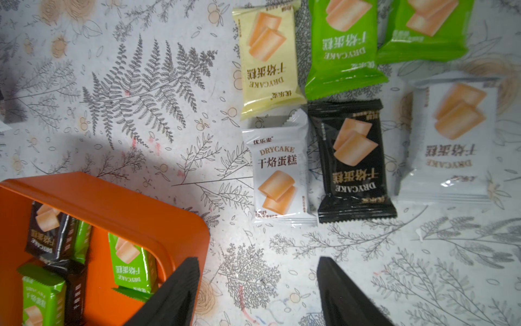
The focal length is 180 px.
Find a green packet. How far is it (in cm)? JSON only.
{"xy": [427, 25], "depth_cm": 12.1}
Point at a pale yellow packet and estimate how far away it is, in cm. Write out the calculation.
Pixel: (266, 24)
Edges: (241, 62), (296, 57)
Size in pixels = √((296 − 241)² + (62 − 57)²) = 55 px
Physical size ≈ 4.3 cm
Distance = focal length × physical size / size in pixels = 180 × 4.3 / 55 = 14.1 cm
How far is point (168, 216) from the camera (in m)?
0.16
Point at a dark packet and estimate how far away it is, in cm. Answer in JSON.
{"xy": [346, 124], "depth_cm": 13.5}
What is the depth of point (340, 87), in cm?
13.3
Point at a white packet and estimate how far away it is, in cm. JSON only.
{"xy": [454, 99], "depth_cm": 11.8}
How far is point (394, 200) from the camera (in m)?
0.14
